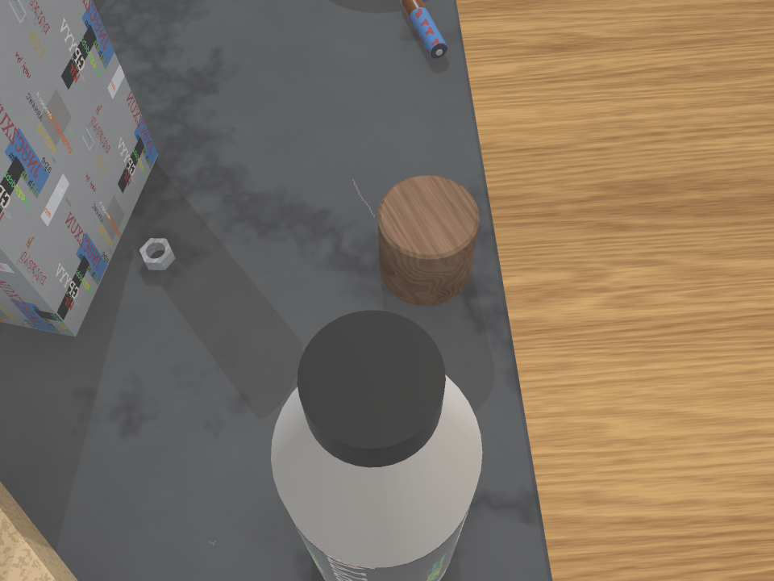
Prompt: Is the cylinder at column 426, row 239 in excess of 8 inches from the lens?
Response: yes

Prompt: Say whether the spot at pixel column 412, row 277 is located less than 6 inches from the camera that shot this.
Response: no

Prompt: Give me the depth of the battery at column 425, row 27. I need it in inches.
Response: 16.0

